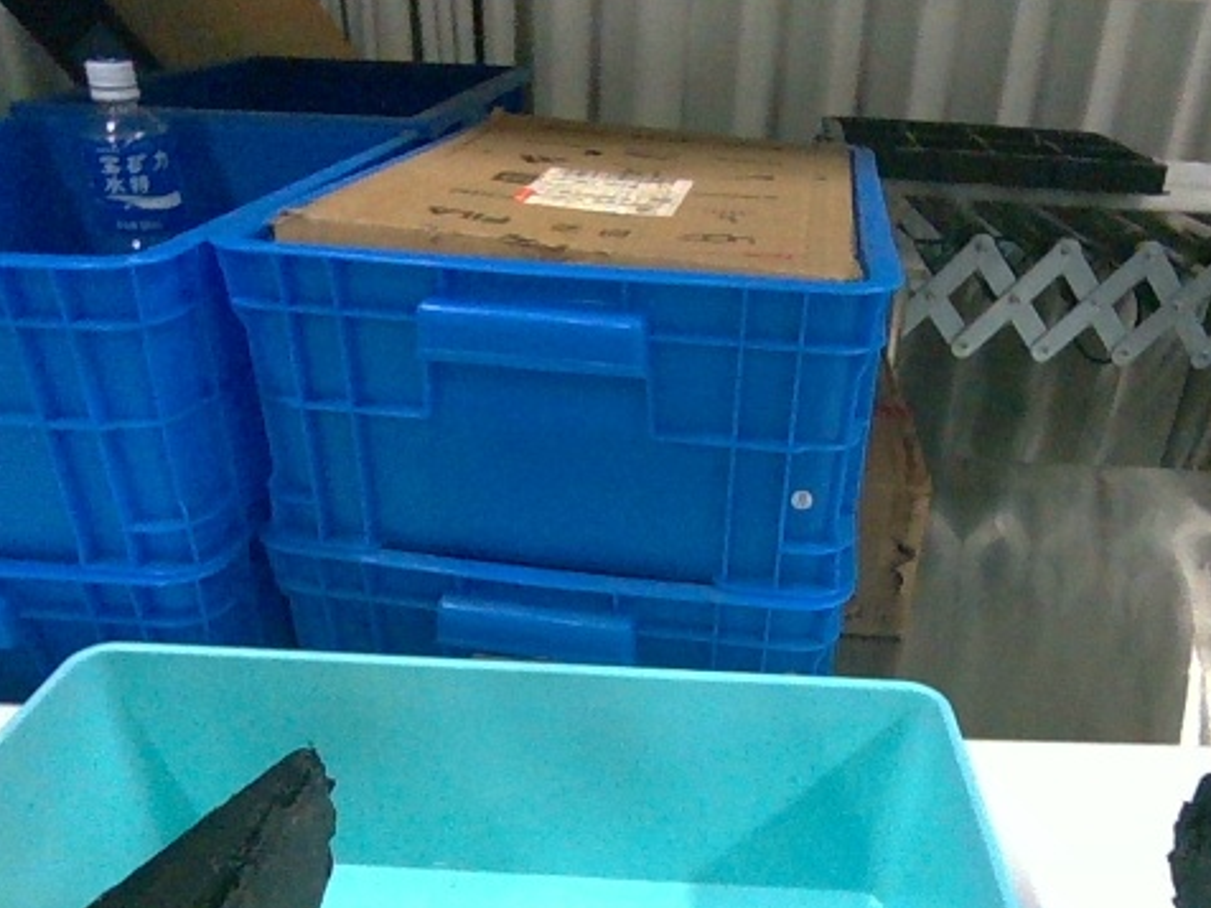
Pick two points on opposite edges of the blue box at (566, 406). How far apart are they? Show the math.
Actual size ≈ 30.3 cm
Endpoints: (267, 439), (876, 372)
Size in the image = √((876 − 267)² + (439 − 372)²) = 613 px
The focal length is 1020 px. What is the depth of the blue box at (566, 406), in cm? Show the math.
Distance = focal length × actual size / size in the image = 1020 × 30.3 / 613 = 50.4 cm
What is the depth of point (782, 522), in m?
0.497
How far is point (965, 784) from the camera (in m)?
0.323
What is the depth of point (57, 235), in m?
0.815
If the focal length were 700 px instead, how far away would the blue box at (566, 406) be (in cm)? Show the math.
Distance = focal length × actual size / size in the image = 700 × 30.3 / 613 = 34.6 cm
